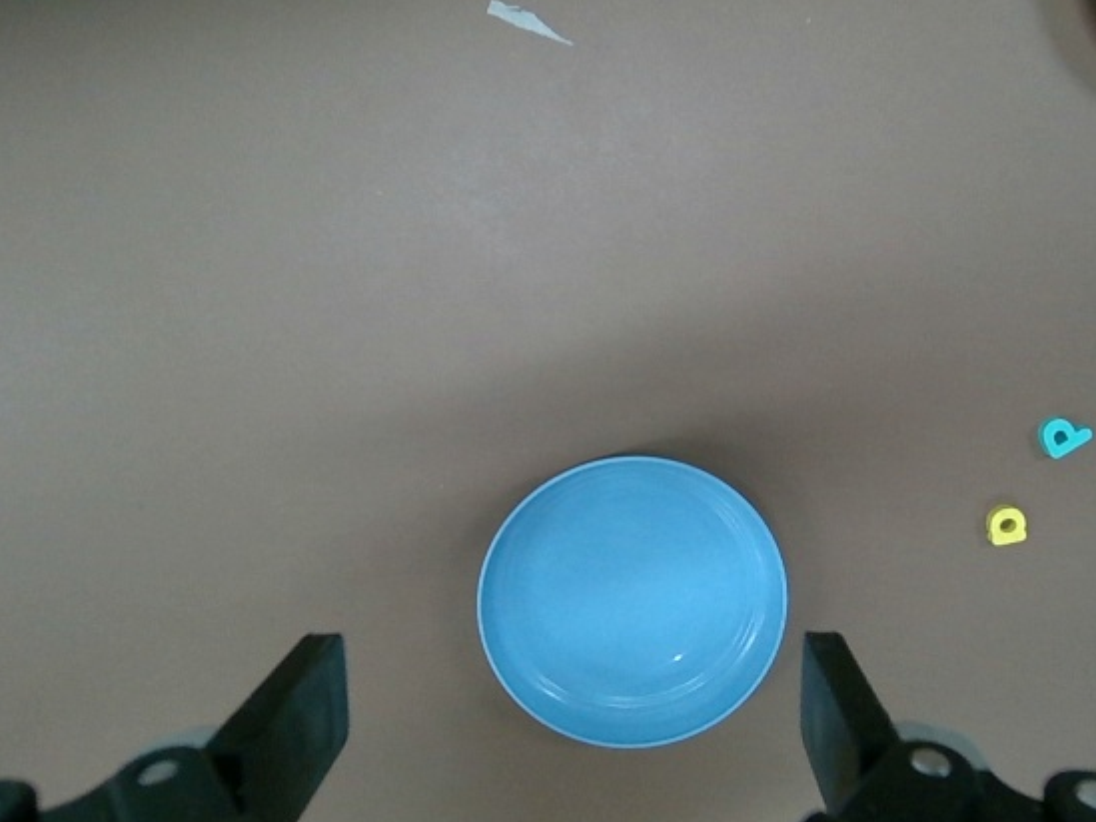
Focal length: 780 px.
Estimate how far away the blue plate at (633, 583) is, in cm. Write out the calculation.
Physical size ≈ 19.6 cm
Edge pixels: (478, 602), (785, 602)
Size in the image = 785 - 478 = 307 px
Distance from the camera = focal length × physical size / size in the image = 780 × 19.6 / 307 = 49.8 cm
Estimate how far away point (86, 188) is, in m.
0.46
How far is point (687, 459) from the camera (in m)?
0.51
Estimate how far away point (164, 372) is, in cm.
48.1
